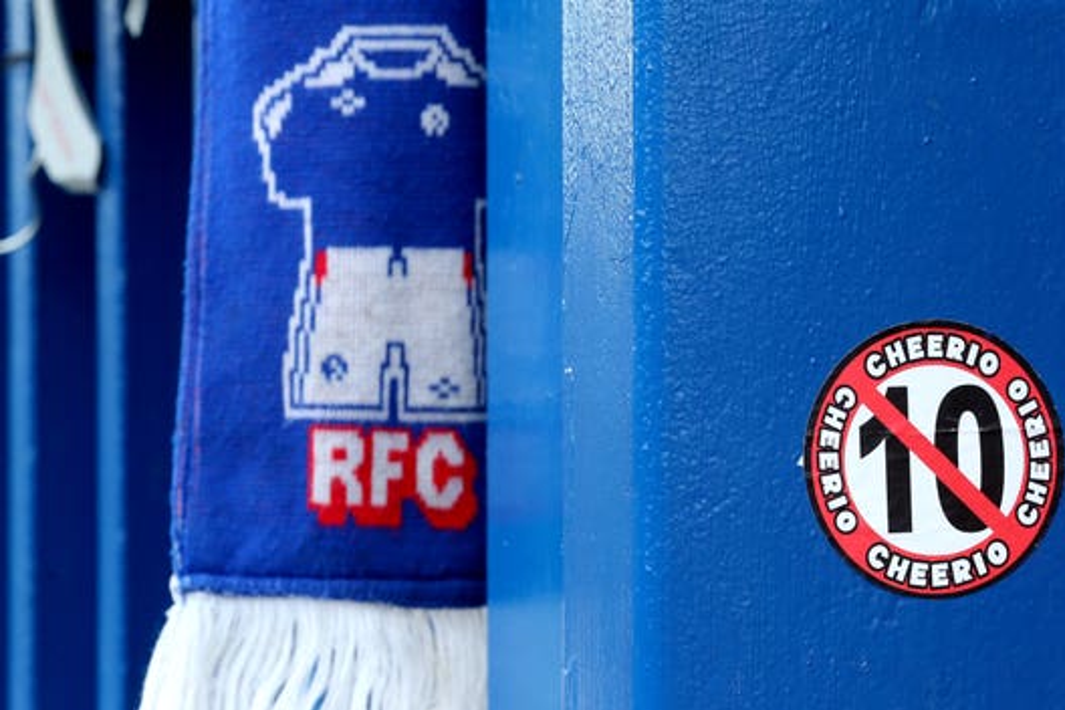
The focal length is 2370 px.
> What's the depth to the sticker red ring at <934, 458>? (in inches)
Around 28 in.
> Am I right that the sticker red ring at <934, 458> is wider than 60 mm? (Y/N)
Y
